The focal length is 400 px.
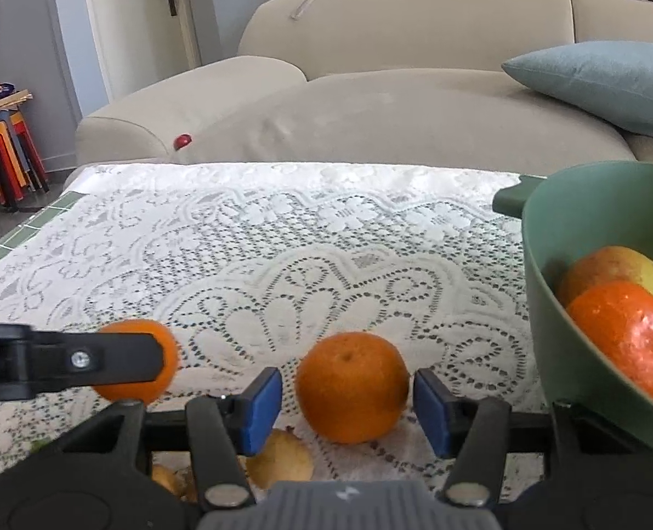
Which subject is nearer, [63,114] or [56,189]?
[63,114]

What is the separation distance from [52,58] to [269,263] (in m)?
2.40

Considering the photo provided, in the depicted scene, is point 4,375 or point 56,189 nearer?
point 4,375

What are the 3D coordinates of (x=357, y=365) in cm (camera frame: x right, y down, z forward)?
(1.2, 3.9, 15.5)

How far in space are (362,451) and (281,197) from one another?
0.27 meters

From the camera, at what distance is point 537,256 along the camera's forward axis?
15.5 cm

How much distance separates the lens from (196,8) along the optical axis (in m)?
2.40

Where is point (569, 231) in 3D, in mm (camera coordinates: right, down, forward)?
(117, -17, 174)

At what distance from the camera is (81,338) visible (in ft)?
0.39

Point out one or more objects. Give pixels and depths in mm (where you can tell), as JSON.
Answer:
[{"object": "green colander", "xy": [645, 239], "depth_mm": 183}, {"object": "yellowish fruit", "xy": [281, 458]}, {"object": "blue cushion", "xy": [645, 90], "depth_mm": 403}, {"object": "beige sofa", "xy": [410, 90], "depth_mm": 652}]

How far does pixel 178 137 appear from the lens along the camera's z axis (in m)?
0.72

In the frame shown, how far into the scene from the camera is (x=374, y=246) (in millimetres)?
291

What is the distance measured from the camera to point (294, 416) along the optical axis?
18.1 cm

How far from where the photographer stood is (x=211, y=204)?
0.40 m

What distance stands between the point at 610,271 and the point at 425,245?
14.9cm

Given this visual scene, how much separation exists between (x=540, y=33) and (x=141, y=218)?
1.01 metres

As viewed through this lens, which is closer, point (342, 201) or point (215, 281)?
point (215, 281)

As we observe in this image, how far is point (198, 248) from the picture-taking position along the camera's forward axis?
0.33 metres
